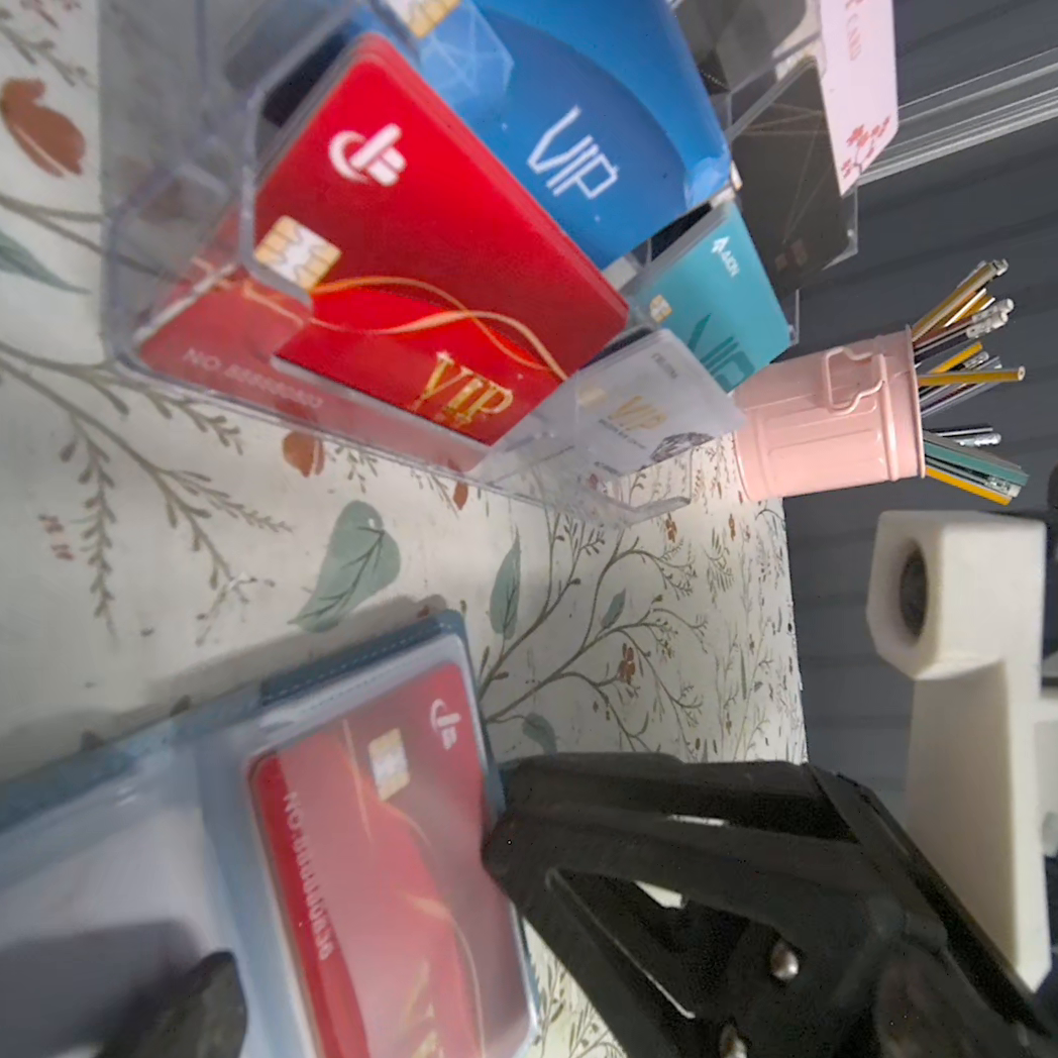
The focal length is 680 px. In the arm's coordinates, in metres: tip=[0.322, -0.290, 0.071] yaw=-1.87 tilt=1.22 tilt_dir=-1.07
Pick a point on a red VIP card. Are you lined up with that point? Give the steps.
Red VIP card: at (372, 806)
Where the gripper would land if lowered straight down: (326, 961)
Offset right in the picture: about 0.008 m
Offset up in the picture: about 0.024 m
Picture right, in the arm's axes = (cos(yaw), sin(yaw)) = (cos(-1.87), sin(-1.87)) = (-0.295, -0.956)
Picture up, in the arm's axes = (-sin(yaw), cos(yaw)) = (0.956, -0.295)
Move = offset right * picture right + offset up * picture up = 0.008 * (-0.295, -0.956) + 0.024 * (0.956, -0.295) = (0.021, -0.015) m
Goal = tip + move = (0.322, -0.290) + (0.021, -0.015) = (0.343, -0.305) m
Length of the move = sqrt(0.021^2 + (-0.015)^2) = 0.026 m
Lined up (within 0.02 m)? 0.026 >= 0.02, so no
